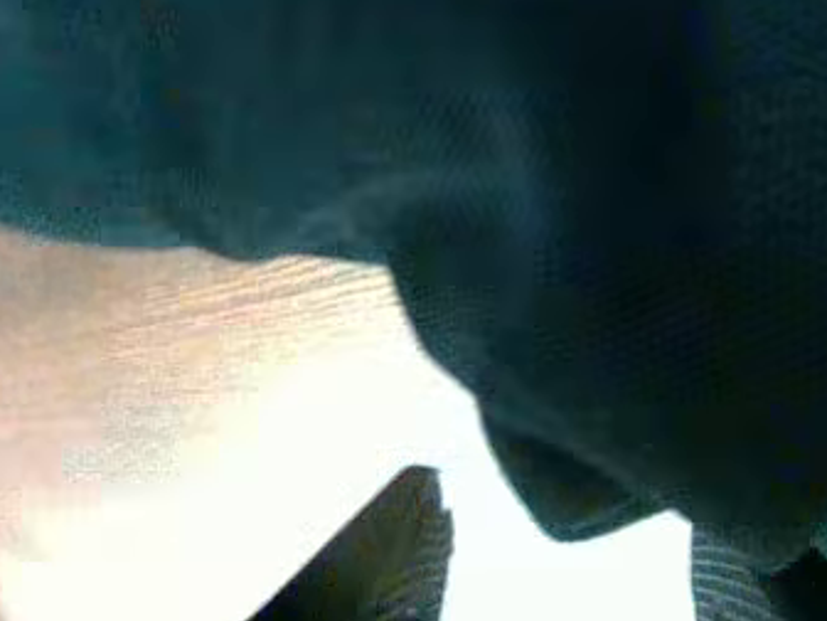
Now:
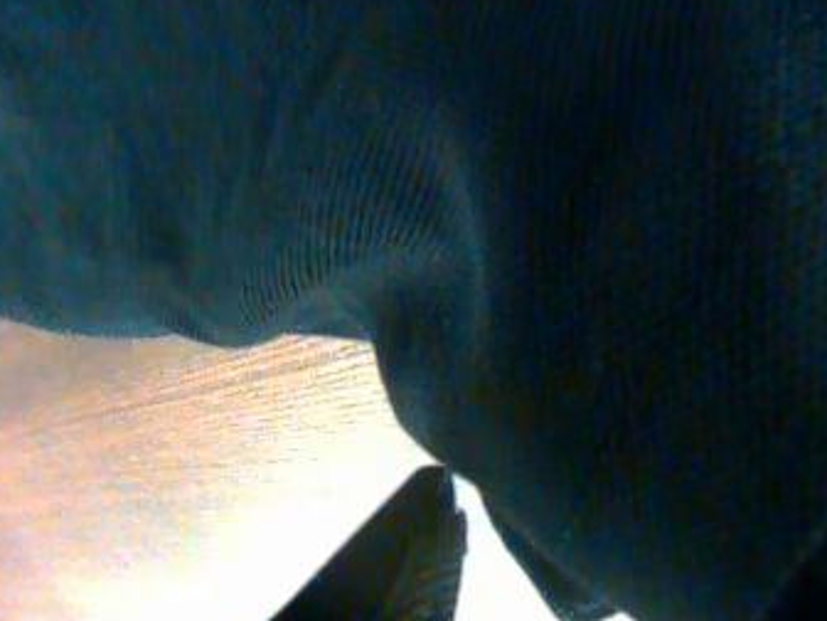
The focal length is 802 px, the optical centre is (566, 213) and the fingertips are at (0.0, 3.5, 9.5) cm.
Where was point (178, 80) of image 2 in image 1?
out of view
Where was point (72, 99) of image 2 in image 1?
out of view
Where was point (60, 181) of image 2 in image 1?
[66, 81]
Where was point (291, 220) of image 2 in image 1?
[324, 131]
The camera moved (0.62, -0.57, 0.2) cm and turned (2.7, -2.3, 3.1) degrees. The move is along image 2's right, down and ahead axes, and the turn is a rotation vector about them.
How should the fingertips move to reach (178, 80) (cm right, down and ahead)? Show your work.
In image 1: out of view, so can't triangulate
Depth ≈ 10.4 cm
Right of the camera = (x − centre x) × depth / focal length = (178 − 566) × 10.4 / 802 = -5.0 cm
Down from the camera = (y − centre y) × depth / focal length = (80 − 213) × 10.4 / 802 = -1.7 cm
Offset = (right, down, depth) − fingertips = (-5.0, -1.7, 10.4) − (0.0, 3.5, 9.5) = (-5.0, -5.2, 0.9) cm
Between the fingers? no
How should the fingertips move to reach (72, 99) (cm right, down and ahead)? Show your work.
In image 1: out of view, so can't triangulate
Depth ≈ 11.6 cm
Right of the camera = (x − centre x) × depth / focal length = (72 − 566) × 11.6 / 802 = -7.1 cm
Down from the camera = (y − centre y) × depth / focal length = (99 − 213) × 11.6 / 802 = -1.6 cm
Offset = (right, down, depth) − fingertips = (-7.1, -1.6, 11.6) − (0.0, 3.5, 9.5) = (-7.1, -5.1, 2.1) cm
Between the fingers? no
